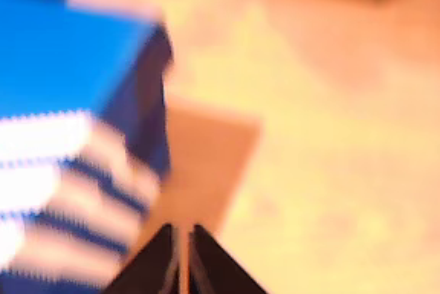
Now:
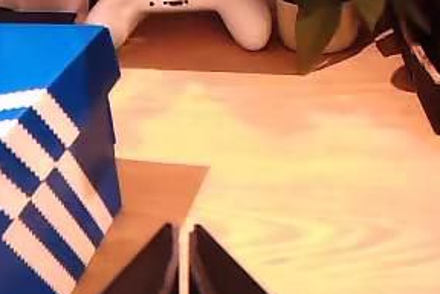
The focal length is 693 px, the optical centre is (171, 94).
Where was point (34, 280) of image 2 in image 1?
[80, 287]
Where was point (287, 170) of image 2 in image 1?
[349, 136]
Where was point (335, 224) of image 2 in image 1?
[393, 215]
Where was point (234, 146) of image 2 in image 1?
[294, 97]
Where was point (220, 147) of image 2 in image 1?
[279, 97]
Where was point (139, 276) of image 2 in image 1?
on the gripper
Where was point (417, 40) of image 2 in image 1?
out of view
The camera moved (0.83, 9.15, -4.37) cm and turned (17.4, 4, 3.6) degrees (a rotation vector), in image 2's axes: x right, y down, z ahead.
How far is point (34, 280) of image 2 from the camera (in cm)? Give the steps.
Match in image 1: (80, 287)
Lens distortion: small
With the camera's turn undone = (80, 287) rotated by (-17.4, -4, -3.6) degrees = (34, 556)
Parallax in y = 556 − 280 = 276 px
Pixels from centre = 556 − 94 = 462 px
Depth = (focal length × move down − pixels from centre × move ahead) ÷ parallax = (693 × 9.15 − 462 × (-4.37)) ÷ 276 = (6340.95 − (-2018.94)) ÷ 276 = 8359.89 ÷ 276 = 30.3 cm
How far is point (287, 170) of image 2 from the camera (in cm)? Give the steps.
Match in image 1: (349, 136)
Lens distortion: small
With the camera's turn undone = (349, 136) rotated by (-17.4, -4, -3.6) degrees = (317, 345)
Parallax in y = 345 − 170 = 175 px
Pixels from centre = 345 − 94 = 251 px
Depth = (focal length × move down − pixels from centre × move ahead) ÷ parallax = (693 × 9.15 − 251 × (-4.37)) ÷ 175 = (6340.95 − (-1096.87)) ÷ 175 = 7437.82 ÷ 175 = 42.5 cm
